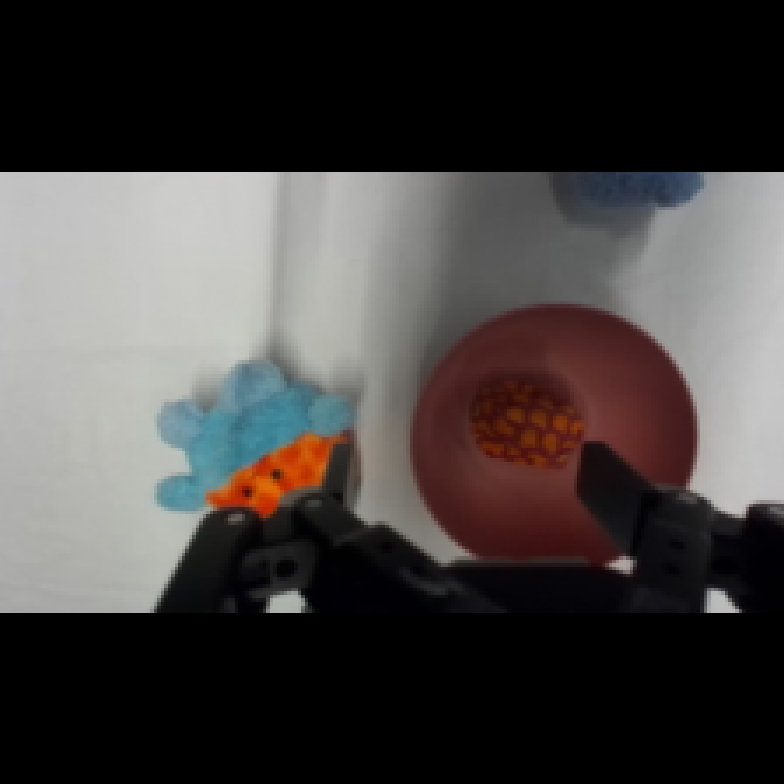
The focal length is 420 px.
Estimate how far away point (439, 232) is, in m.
0.312
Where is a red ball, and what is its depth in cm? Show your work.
Location: (523, 421)
Opposite edges: (474, 409), (579, 439)
Size in pixels = sqrt((579 - 474)^2 + (439 - 409)^2) = 109 px
True size: about 7.8 cm
Depth = focal length * true size / size in pixels = 420 * 7.8 / 109 = 30.1 cm
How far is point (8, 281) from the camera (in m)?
0.347
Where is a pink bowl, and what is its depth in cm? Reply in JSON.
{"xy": [656, 376], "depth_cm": 26.9}
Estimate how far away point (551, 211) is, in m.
0.303
